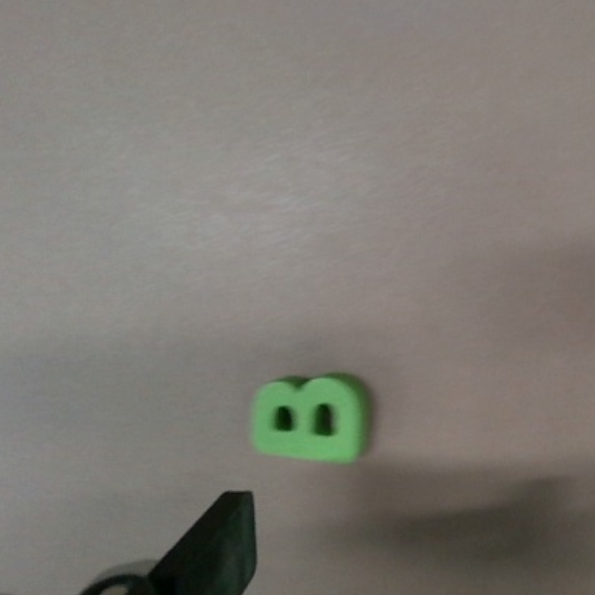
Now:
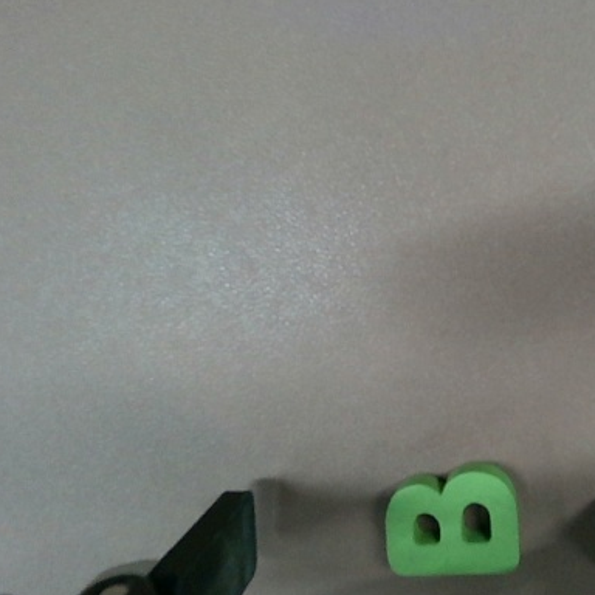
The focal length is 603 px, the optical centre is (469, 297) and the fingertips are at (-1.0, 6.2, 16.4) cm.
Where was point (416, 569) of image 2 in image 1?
[272, 449]
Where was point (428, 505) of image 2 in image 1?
[287, 399]
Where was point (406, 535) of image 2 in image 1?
[267, 421]
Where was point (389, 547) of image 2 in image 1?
[252, 429]
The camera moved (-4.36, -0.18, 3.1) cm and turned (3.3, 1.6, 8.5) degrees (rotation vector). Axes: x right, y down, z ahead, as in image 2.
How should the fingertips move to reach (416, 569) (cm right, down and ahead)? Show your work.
Match in image 1: (272, 449)
Lens distortion: small
Without the rotation = (272, 449) rotated by (-3.3, -1.6, -8.5) degrees = (278, 518)
Shift in x = 278 - 416 = -138 px
Pixels from centre = 278 - 469 = -191 px
Depth = (focal length * move right - pixels from centre * move ahead) / shift = (603 * (-4.36) - (-191) * 3.1) / (-138) = (-2629.08 - (-592.1)) / (-138) = -2036.98 / (-138) = 14.8 cm
Right of the camera = (x - centre x) * depth / focal length = (416 - 469) * 14.8 / 603 = -1.3 cm
Down from the camera = (y - centre y) * depth / focal length = (569 - 297) * 14.8 / 603 = 6.7 cm
Offset = (right, down, depth) - fingertips = (-1.3, 6.7, 14.8) - (-1.0, 6.2, 16.4) = (-0.3, 0.5, -1.6) cm
If I closed now, would that point be between the fingertips? yes
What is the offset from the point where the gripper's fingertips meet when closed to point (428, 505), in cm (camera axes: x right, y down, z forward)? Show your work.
Match in image 1: (287, 399)
Lens distortion: small
Without the rotation = (287, 399) rotated by (-3.3, -1.6, -8.5) degrees = (286, 464)
Shift in x = 286 - 428 = -142 px
Pixels from centre = 286 - 469 = -183 px
Depth = (focal length * move right - pixels from centre * move ahead) / shift = (603 * (-4.36) - (-183) * 3.1) / (-142) = (-2629.08 - (-567.3)) / (-142) = -2061.78 / (-142) = 14.5 cm
Right of the camera = (x - centre x) * depth / focal length = (428 - 469) * 14.5 / 603 = -1.0 cm
Down from the camera = (y - centre y) * depth / focal length = (505 - 297) * 14.5 / 603 = 5.0 cm
Offset = (right, down, depth) - fingertips = (-1.0, 5.0, 14.5) - (-1.0, 6.2, 16.4) = (0.0, -1.2, -1.9) cm
If I closed now, would that point be between the fingertips? maybe
